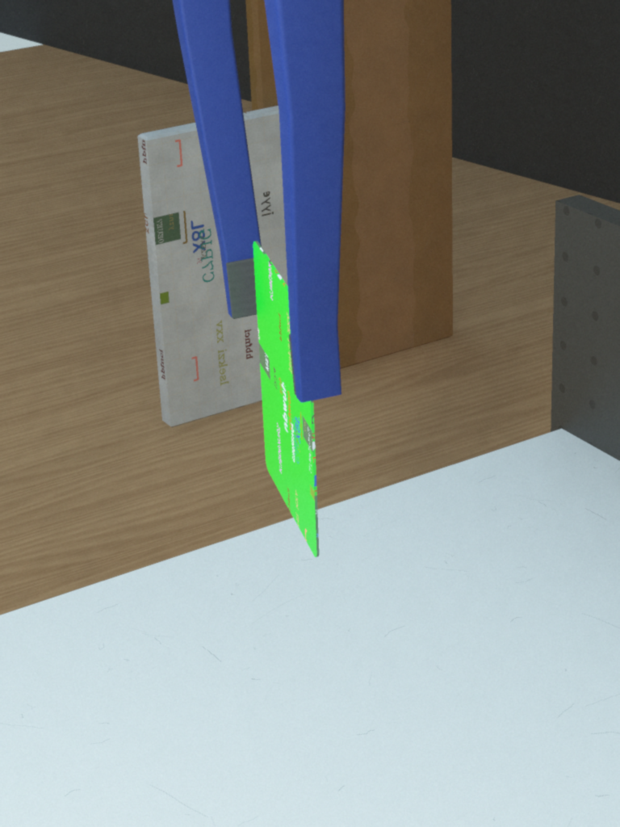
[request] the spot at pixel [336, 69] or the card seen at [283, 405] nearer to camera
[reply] The spot at pixel [336, 69]
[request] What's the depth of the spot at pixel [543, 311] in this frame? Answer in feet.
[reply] 10.4 ft
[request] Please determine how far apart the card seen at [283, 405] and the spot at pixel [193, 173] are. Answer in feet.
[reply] 7.1 ft
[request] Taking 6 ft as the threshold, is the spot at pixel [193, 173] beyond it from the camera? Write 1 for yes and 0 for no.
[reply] 1
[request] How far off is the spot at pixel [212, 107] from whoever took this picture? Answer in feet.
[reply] 1.8 ft
